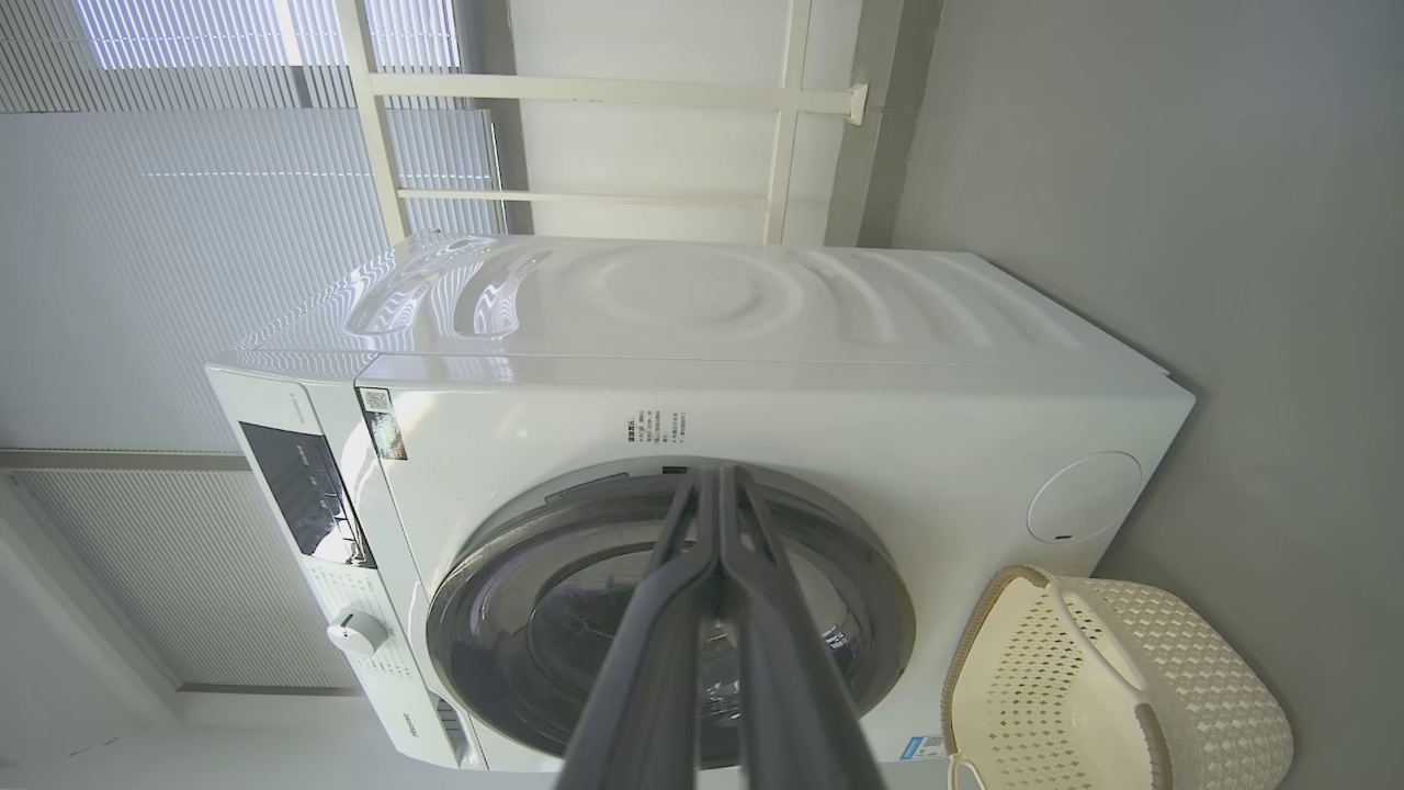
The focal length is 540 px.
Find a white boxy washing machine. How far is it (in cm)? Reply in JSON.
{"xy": [475, 407], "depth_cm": 38.1}
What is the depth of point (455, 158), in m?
1.079
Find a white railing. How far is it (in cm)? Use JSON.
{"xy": [782, 97], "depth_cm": 101.4}
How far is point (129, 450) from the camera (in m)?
1.440
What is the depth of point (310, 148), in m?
1.120
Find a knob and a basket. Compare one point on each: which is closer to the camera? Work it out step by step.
Knob: at (358, 634), depth ≈ 49.3 cm
Basket: at (1153, 722), depth ≈ 30.4 cm
Compare the depths: 30.4 < 49.3
Closer to the camera: basket
